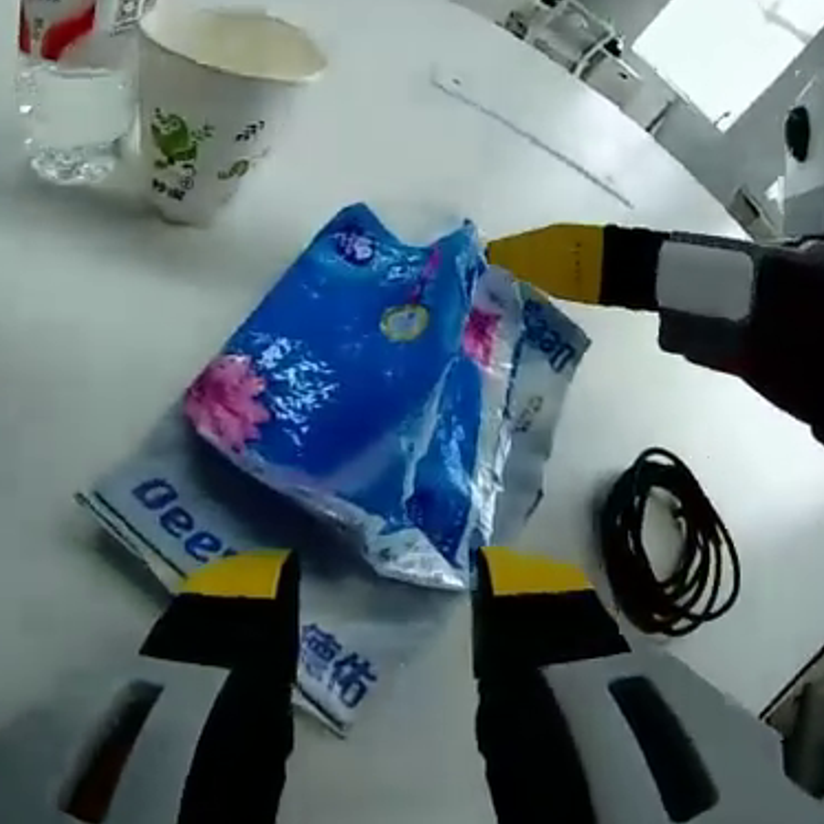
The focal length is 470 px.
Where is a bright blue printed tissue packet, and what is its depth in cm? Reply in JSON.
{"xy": [355, 395], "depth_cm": 14.2}
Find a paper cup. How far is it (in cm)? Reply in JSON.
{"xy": [223, 76], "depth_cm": 12.3}
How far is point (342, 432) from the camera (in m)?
0.133
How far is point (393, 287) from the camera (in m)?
0.176
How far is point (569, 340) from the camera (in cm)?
22.5
